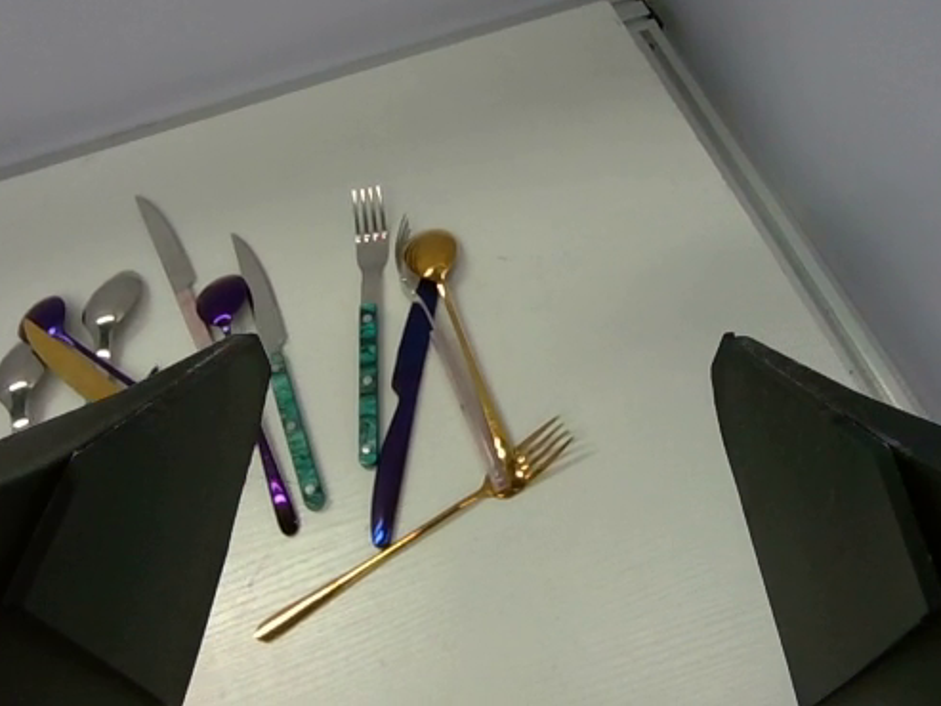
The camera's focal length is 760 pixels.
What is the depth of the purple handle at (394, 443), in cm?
50.5
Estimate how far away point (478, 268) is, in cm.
54.3
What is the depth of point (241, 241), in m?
0.580
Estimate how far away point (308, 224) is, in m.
0.585
